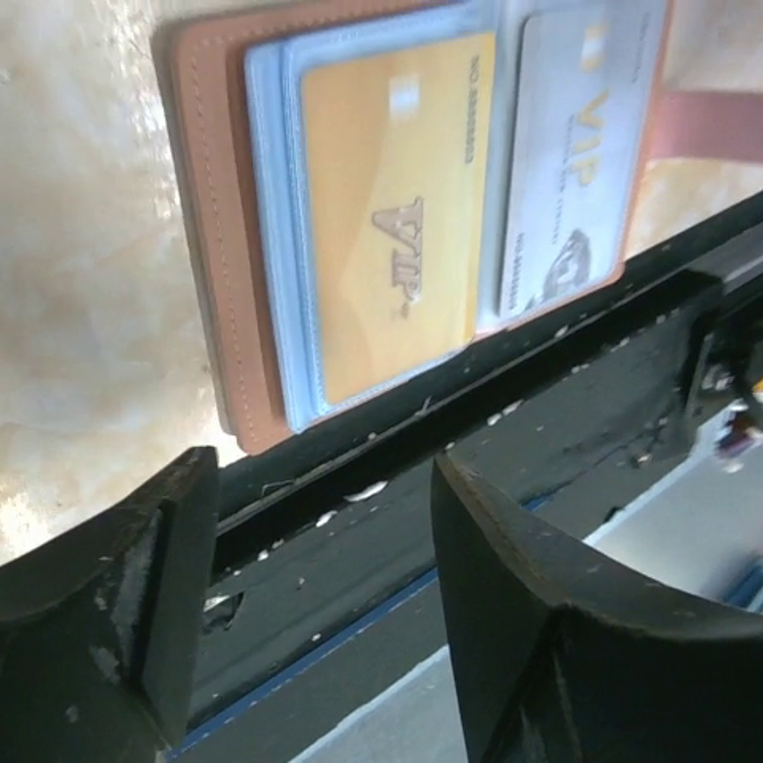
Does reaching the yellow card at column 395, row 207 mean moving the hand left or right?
right
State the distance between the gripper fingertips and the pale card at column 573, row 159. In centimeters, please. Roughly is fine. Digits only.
12
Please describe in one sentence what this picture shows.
An open brown and light blue wallet holding two cards lies on a glossy, marbled surface beside a dark, scuffed edge, with two black gripper jaws in the foreground.
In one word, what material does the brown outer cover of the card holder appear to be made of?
Leather
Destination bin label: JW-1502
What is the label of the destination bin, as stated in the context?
The destination bin is labelled JW-1502.
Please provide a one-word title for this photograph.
Wallet
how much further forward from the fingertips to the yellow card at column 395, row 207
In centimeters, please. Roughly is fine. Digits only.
6
